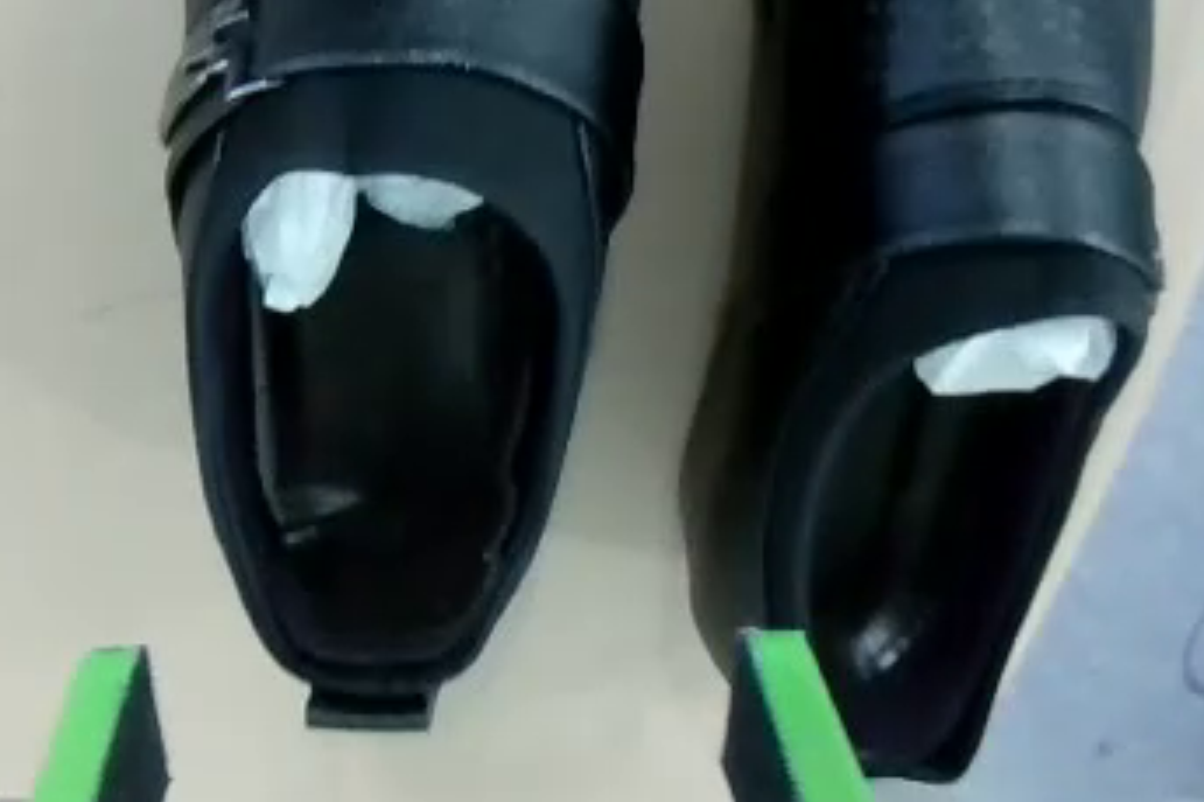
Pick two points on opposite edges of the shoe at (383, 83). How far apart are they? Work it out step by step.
Actual span ≈ 7.2 cm
Edges: (181, 67), (634, 104)
Span in pixels = √((634 - 181)² + (104 - 67)²) = 455 px
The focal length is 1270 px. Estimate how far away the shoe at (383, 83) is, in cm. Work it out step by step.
Distance = focal length · actual span / span in pixels = 1270 · 7.2 / 455 = 20.1 cm
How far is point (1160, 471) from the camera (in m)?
1.326
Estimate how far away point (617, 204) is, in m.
0.205
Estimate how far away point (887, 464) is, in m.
0.260
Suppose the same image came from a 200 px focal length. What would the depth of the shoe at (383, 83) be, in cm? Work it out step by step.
Distance = focal length · actual span / span in pixels = 200 · 7.2 / 455 = 3.2 cm
